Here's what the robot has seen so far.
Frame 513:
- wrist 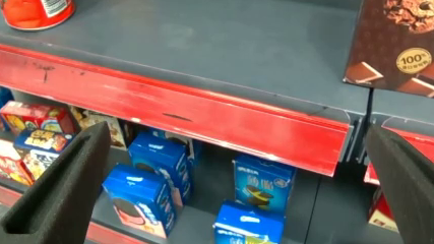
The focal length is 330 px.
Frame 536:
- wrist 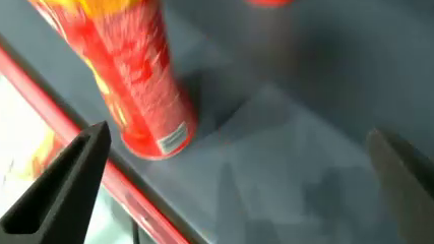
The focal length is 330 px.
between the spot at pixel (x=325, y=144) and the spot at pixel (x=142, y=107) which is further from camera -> The spot at pixel (x=325, y=144).
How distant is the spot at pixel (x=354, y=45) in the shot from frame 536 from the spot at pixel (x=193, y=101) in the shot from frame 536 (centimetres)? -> 17.1 centimetres.
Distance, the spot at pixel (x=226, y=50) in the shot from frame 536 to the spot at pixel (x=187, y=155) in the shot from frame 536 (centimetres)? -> 12.0 centimetres.
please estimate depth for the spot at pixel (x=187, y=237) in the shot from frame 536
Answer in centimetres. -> 26.4 centimetres.
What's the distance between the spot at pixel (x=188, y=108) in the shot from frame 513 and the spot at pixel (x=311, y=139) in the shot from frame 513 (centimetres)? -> 9.6 centimetres.
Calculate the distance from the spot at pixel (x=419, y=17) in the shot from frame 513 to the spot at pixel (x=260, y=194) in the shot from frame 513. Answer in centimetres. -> 40.2 centimetres.
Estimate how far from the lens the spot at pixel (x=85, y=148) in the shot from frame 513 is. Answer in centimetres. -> 10.2 centimetres.
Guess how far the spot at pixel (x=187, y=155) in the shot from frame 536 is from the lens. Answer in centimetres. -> 29.7 centimetres.
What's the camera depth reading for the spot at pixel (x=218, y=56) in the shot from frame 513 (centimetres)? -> 28.5 centimetres.
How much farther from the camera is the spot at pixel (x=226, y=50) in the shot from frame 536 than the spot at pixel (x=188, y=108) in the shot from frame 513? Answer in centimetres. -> 8.4 centimetres.
